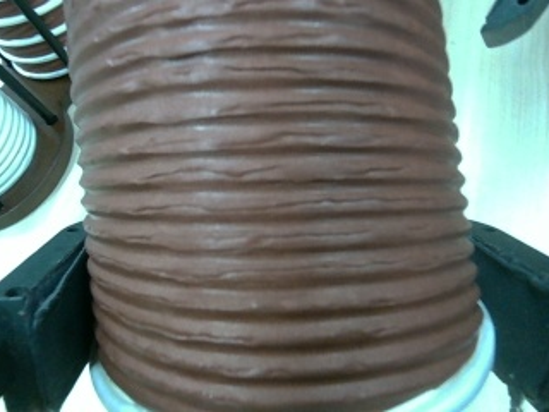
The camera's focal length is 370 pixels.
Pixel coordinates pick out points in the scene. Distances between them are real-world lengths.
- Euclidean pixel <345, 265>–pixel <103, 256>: 4.0 centimeters
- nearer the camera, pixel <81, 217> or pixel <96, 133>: pixel <96, 133>
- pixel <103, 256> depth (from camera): 6.2 centimeters
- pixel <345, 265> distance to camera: 5.4 centimeters
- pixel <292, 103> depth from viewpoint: 5.3 centimeters
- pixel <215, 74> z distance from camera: 5.2 centimeters
